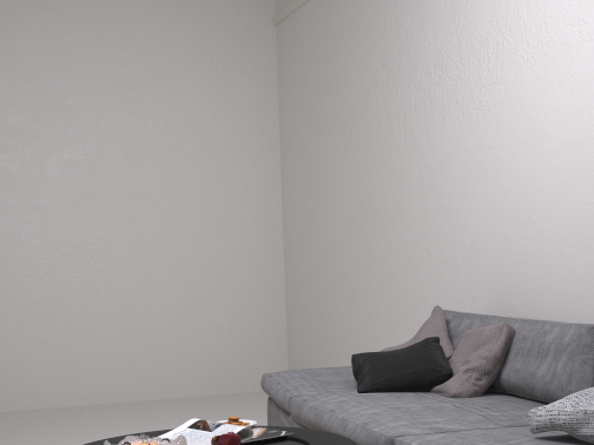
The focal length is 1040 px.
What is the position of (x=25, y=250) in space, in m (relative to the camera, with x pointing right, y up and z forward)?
(-2.01, -0.21, 7.73)

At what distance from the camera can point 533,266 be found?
4773 millimetres

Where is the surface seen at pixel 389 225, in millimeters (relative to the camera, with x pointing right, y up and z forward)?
(561, -18, 6330)

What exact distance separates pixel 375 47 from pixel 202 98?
212 cm

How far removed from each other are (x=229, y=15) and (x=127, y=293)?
233cm

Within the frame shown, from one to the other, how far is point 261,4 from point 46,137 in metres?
2.01

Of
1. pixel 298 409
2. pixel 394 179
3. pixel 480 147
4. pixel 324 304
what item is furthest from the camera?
pixel 324 304

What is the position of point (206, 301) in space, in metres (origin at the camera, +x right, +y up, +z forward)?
(-0.70, -0.62, 8.14)

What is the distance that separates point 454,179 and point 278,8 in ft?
10.9

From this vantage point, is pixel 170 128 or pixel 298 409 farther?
pixel 170 128

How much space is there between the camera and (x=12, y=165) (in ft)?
25.3

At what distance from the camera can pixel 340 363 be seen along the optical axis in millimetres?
7194

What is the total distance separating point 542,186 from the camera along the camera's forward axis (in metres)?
4.68

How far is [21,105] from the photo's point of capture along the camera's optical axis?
7768mm

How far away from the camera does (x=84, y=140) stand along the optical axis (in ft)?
25.9

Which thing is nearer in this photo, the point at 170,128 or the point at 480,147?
the point at 480,147

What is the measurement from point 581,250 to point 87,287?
14.6 ft

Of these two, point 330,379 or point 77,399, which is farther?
point 77,399

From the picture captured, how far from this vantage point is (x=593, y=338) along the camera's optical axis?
3749 mm

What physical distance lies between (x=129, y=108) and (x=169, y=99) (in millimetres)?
323

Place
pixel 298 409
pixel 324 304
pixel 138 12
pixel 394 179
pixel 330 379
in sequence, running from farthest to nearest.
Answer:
pixel 138 12
pixel 324 304
pixel 394 179
pixel 330 379
pixel 298 409

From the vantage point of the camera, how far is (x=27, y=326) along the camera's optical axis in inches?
303

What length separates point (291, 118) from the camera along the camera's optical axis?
808 centimetres
